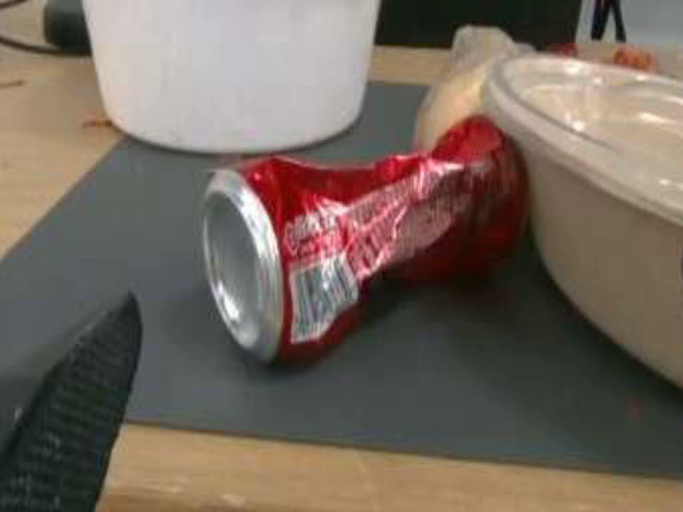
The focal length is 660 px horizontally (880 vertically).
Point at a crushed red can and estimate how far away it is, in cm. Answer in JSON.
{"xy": [354, 233], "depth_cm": 25.0}
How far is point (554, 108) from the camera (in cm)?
32.6
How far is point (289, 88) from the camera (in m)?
0.409
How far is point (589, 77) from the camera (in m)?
0.333
